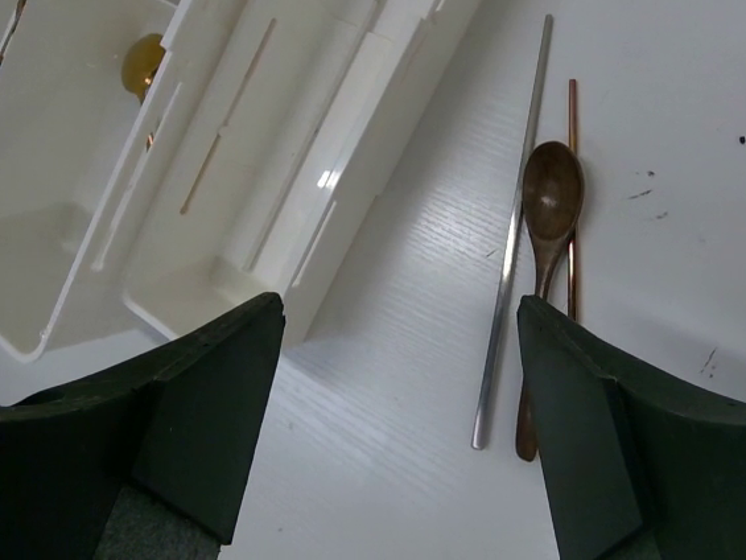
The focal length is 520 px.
For the next grasp on the silver chopstick, shift left or shift right?
(A) left (B) right
Answer: B
Left of the end effector or right of it, where's the brown spoon?
(A) left (B) right
Answer: B
Compute the distance along the gripper's forward axis from the finger tips to the silver chopstick. I need it in cm.
Answer: 2.1 centimeters
